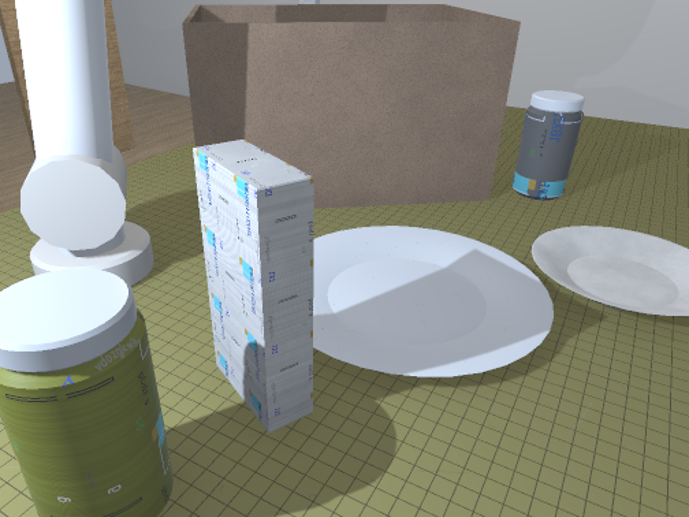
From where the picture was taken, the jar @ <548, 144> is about 709 mm away.
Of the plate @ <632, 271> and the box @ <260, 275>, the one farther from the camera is the plate.
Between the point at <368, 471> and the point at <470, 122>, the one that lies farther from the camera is the point at <470, 122>.
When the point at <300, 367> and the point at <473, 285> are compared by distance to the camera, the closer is the point at <300, 367>.
